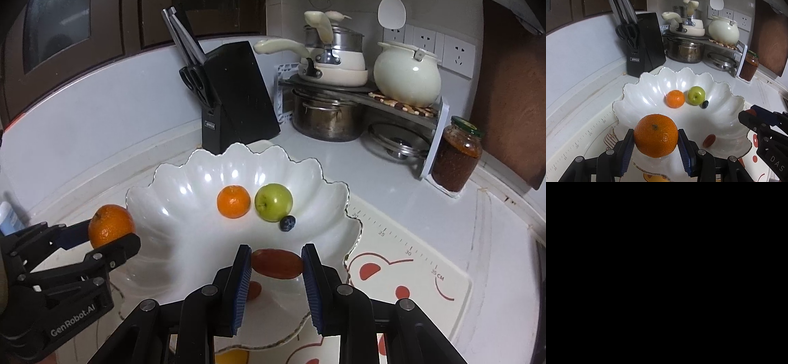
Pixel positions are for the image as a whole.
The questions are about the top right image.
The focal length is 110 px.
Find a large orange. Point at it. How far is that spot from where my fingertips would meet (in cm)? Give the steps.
Where the fingertips would meet: at (655, 132), depth ~ 13.1 cm
Large orange: at (656, 137), depth ~ 9.1 cm
Ahead = object depth - fingertip depth = 9.1 - 13.1 = -4.0 cm
Right of the fingertips ~ 0.1 cm
Down from the fingertips ~ -0.5 cm
Distance = sqrt(ahead**2 + right**2 + down**2) = sqrt((-4.0)**2 + 0.1**2 + (-0.5)**2) = 4.0 cm
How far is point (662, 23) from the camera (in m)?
0.42
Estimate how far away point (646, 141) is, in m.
0.09
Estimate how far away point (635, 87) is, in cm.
25.5
